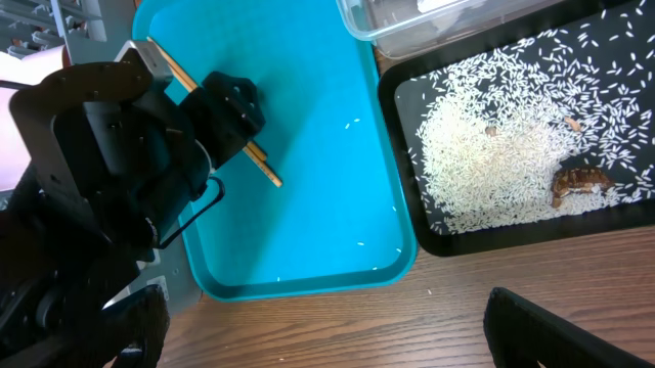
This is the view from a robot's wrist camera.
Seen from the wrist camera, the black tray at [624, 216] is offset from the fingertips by 25 centimetres to the right.
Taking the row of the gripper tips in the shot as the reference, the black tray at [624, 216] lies above it.
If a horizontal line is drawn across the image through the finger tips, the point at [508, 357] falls below it.
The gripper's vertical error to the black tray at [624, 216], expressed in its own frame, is 7 centimetres down.
